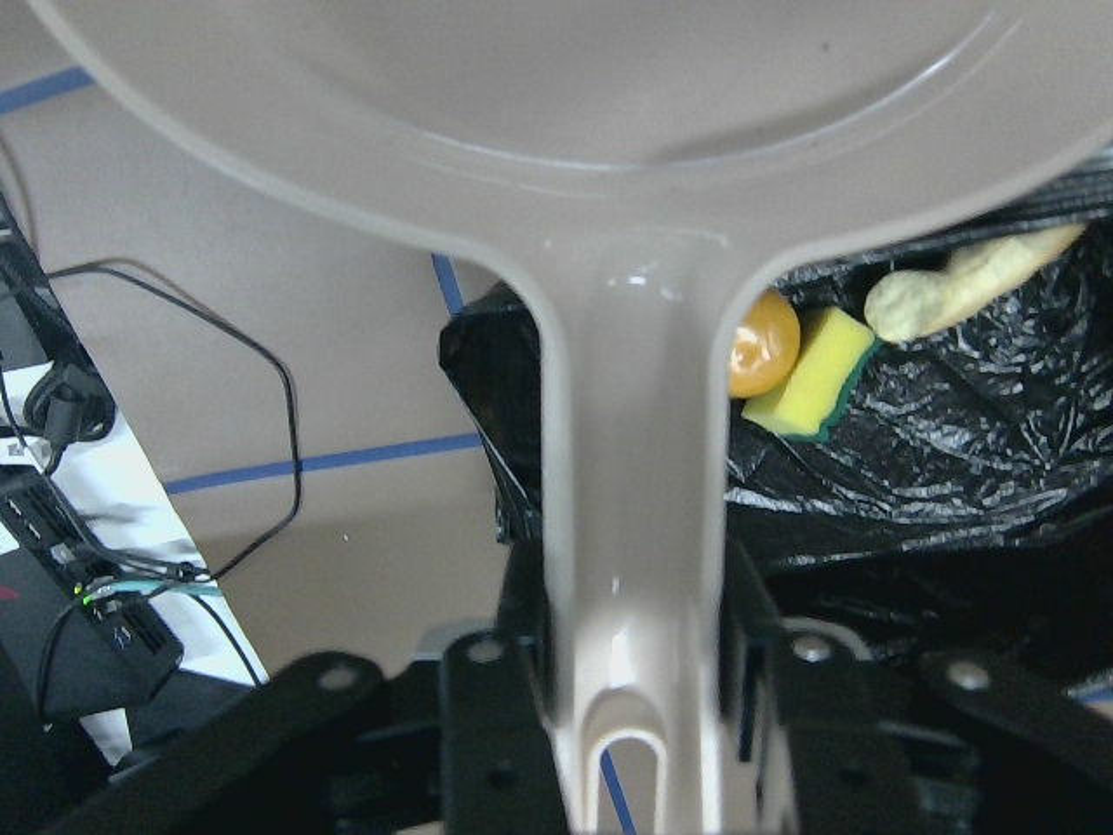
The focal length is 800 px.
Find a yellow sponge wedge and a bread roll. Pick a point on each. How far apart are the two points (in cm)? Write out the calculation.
Yellow sponge wedge: at (809, 367), depth ~ 39.3 cm
Bread roll: at (762, 343), depth ~ 38.4 cm
Offset in the image plane ~ 2.8 cm
Depth offset = 39.3 - 38.4 = 0.9 cm
Distance = sqrt(offset in the image plane**2 + depth offset**2) = sqrt(2.8**2 + 0.9**2) = 2.9 cm
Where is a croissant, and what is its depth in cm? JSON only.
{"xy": [955, 287], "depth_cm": 35.6}
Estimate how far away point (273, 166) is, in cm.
14.0
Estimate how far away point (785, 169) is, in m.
0.16
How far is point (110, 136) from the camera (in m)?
0.42
